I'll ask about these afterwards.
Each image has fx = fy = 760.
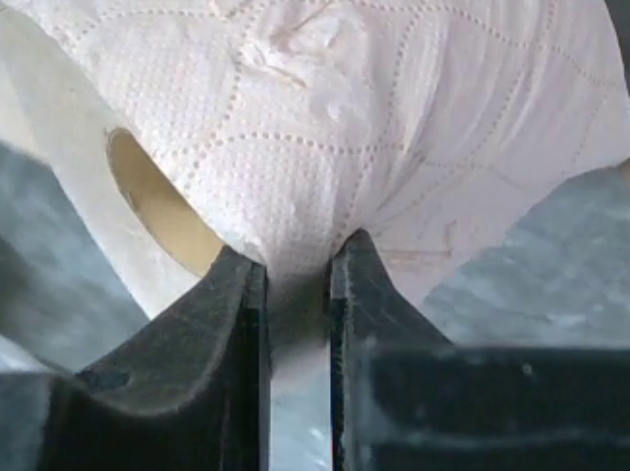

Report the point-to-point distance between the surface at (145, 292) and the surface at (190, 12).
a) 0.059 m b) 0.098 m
b
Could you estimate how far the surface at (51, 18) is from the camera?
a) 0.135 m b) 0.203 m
a
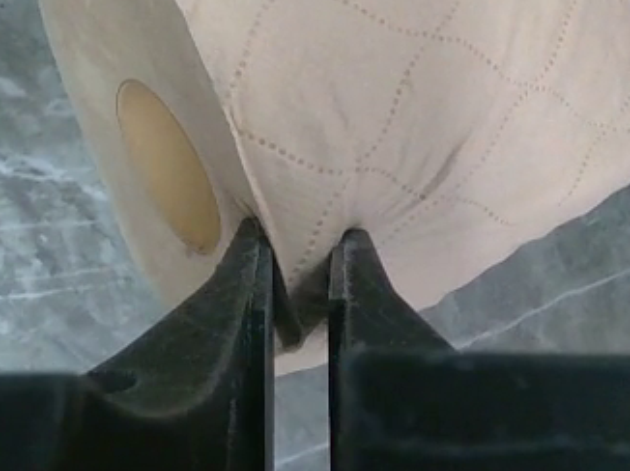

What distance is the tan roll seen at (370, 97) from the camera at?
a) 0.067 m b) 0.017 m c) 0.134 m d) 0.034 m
c
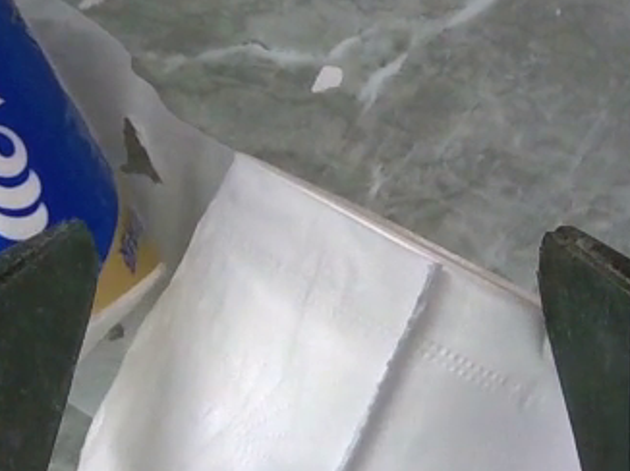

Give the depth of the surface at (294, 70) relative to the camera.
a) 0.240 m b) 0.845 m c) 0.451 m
a
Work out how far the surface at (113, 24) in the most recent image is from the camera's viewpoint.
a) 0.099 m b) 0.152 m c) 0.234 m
c
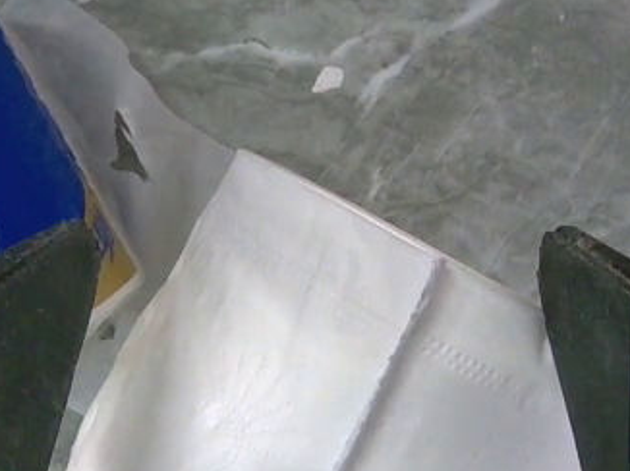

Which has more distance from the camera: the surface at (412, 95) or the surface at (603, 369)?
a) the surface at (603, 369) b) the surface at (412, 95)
b
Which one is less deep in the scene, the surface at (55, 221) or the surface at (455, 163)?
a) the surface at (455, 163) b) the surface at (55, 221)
b
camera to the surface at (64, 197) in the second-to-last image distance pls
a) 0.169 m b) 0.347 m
a
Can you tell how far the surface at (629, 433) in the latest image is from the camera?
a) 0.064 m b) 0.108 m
b
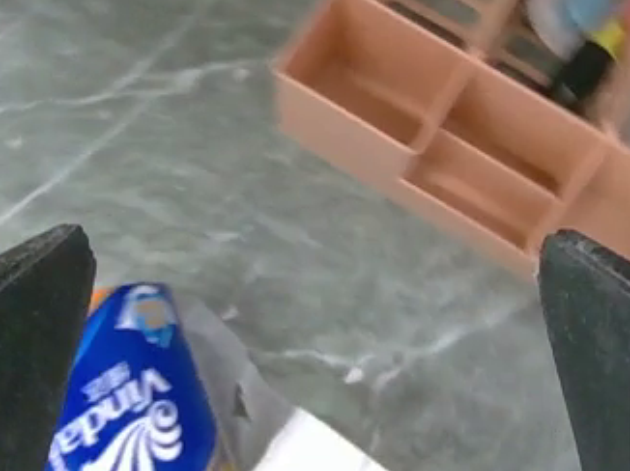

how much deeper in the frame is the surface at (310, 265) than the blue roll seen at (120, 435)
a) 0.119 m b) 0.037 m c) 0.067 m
a
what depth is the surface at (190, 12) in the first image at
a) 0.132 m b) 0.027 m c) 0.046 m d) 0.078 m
a
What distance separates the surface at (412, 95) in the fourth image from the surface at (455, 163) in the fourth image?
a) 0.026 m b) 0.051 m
a
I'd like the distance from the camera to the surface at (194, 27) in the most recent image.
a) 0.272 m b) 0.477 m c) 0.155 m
b
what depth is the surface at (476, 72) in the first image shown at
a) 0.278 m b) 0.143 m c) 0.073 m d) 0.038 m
b
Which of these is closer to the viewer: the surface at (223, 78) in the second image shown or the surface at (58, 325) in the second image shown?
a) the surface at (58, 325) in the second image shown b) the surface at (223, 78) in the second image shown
b
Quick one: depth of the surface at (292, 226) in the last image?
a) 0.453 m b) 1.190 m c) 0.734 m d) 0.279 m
a
